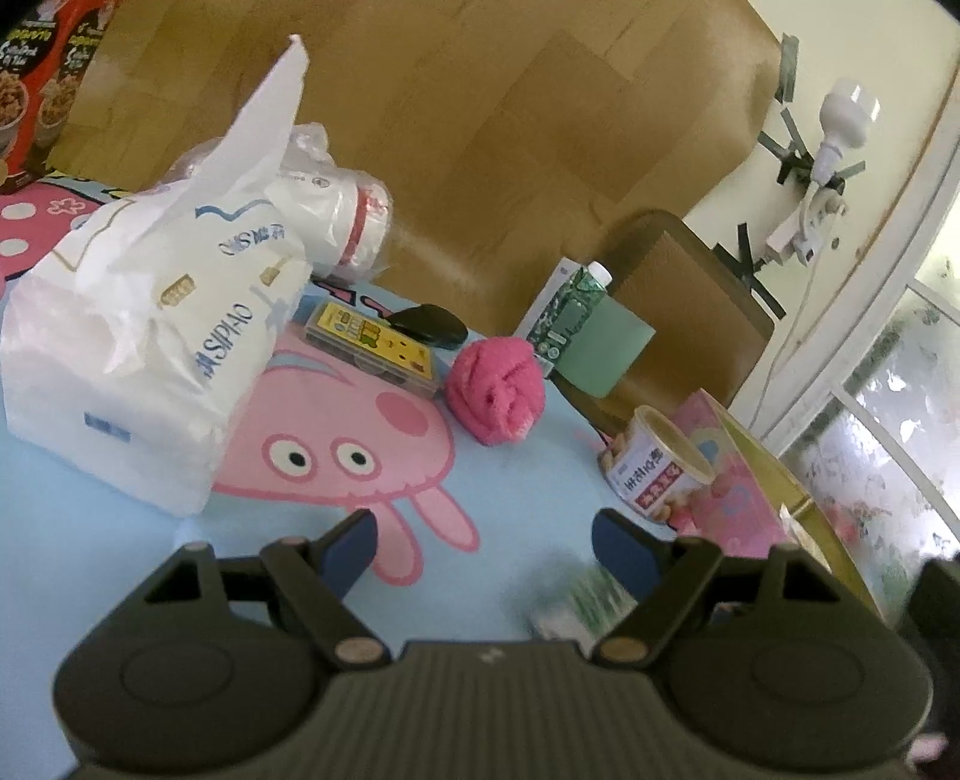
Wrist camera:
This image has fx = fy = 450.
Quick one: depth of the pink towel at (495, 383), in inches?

About 9.7 in

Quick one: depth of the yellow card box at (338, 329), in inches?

About 9.9 in

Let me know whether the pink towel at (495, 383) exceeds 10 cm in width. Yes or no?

No

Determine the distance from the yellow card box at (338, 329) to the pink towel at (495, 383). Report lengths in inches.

About 3.9 in

